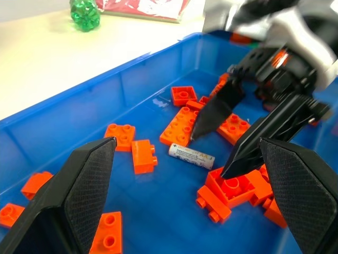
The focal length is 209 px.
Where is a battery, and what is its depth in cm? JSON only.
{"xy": [191, 155], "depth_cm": 20.1}
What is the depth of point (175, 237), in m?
0.158
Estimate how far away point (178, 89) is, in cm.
27.8
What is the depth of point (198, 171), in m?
0.201
